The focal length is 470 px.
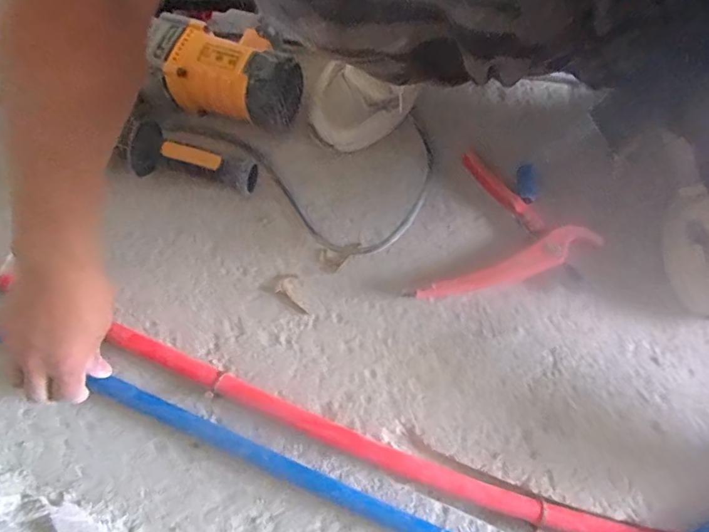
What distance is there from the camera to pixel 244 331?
0.500 metres

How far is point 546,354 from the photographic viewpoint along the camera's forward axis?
1.625 ft

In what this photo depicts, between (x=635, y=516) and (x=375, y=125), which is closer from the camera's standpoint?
(x=635, y=516)

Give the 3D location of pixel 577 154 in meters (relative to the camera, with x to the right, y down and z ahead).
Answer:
(0.264, -0.132, 0.563)

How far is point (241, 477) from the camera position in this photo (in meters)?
0.453

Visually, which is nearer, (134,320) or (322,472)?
(322,472)

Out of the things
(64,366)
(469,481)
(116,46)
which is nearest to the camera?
(116,46)

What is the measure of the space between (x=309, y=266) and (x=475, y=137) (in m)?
0.259

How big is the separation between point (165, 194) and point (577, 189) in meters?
0.479

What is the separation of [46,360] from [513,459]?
42.8 centimetres

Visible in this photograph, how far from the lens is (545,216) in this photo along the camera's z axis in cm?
53.4

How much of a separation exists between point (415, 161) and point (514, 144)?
0.122 m

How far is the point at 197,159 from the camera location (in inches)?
20.74

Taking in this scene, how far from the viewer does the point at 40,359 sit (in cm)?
39.8

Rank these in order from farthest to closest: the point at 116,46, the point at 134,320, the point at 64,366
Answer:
1. the point at 134,320
2. the point at 64,366
3. the point at 116,46

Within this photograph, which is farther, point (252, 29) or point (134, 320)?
point (252, 29)

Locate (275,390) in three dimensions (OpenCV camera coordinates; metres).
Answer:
(-0.079, 0.125, 0.476)

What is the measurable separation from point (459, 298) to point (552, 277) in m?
0.106

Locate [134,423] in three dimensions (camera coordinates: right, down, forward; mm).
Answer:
(-214, 154, 462)

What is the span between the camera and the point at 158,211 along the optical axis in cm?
54.9

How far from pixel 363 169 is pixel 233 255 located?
187mm

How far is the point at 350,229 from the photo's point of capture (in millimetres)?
544

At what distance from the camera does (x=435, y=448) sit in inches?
18.16
